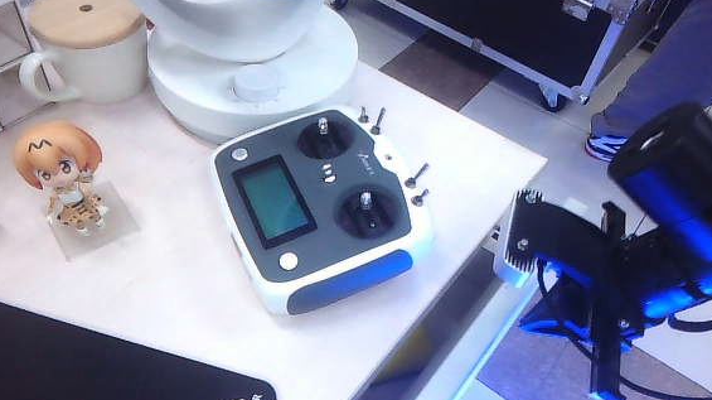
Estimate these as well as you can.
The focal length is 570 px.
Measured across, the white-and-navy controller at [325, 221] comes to 146 mm.
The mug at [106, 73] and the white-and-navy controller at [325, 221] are 276 mm apart.
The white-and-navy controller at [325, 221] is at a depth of 435 mm.
